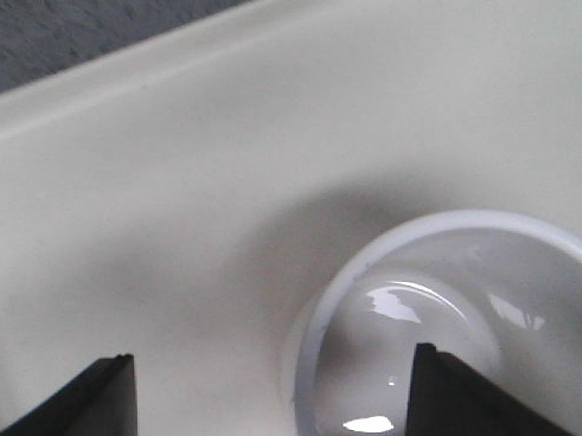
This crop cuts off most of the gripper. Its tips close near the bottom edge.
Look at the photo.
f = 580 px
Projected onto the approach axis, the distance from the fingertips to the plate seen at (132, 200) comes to 4.7 inches.
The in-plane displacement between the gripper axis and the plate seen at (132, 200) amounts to 2.0 inches left and 0.6 inches up.
